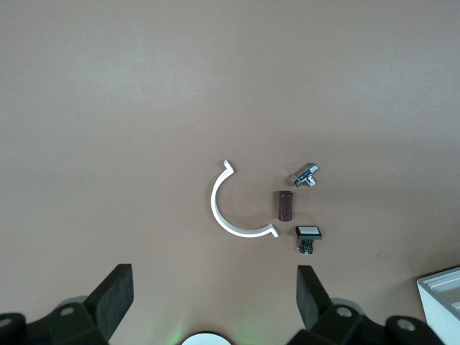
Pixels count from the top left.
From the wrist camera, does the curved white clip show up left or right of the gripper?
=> right
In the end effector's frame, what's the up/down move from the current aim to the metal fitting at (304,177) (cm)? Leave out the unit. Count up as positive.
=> 2
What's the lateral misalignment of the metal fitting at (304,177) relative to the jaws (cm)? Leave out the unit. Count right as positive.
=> 16
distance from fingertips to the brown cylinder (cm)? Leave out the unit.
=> 44
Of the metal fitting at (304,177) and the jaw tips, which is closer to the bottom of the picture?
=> the jaw tips
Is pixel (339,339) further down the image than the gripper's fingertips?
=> yes
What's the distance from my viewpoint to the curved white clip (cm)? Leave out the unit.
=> 61
